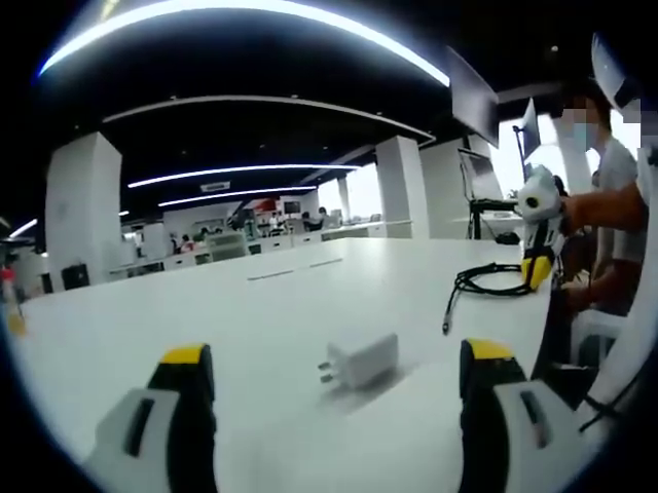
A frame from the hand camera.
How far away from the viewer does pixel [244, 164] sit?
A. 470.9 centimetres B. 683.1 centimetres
A.

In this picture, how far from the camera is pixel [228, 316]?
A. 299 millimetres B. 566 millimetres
A.

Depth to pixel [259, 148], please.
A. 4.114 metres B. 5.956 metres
A.

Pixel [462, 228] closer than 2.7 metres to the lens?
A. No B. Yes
A.

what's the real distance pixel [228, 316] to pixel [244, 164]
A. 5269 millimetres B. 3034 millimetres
A.

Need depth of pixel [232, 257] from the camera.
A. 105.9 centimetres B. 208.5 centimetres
B.

